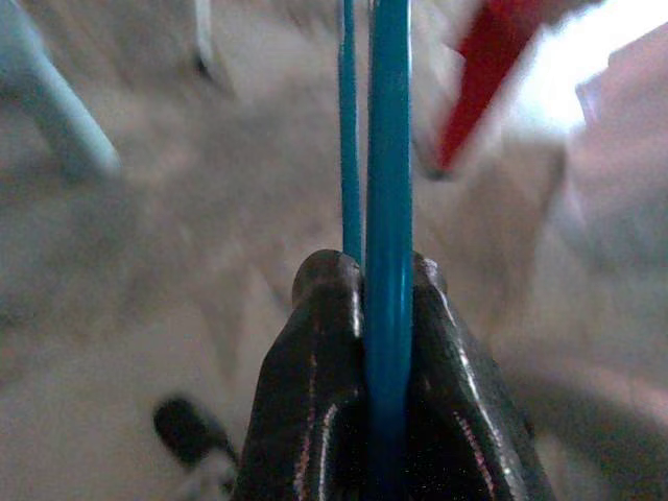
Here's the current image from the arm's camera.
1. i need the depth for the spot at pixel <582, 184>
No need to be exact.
About 93 cm from the camera.
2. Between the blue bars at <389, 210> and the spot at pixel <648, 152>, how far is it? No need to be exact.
I get 95 cm.
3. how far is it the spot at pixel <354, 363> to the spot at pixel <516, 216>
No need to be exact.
Roughly 94 cm.
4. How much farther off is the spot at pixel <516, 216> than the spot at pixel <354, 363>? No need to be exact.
I'd say 85 cm.
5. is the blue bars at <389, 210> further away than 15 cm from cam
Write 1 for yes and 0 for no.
0
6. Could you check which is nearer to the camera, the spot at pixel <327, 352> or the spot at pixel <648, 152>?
The spot at pixel <327, 352>, by the look of it.
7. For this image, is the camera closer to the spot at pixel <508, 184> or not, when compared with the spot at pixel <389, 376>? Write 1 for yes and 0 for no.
0
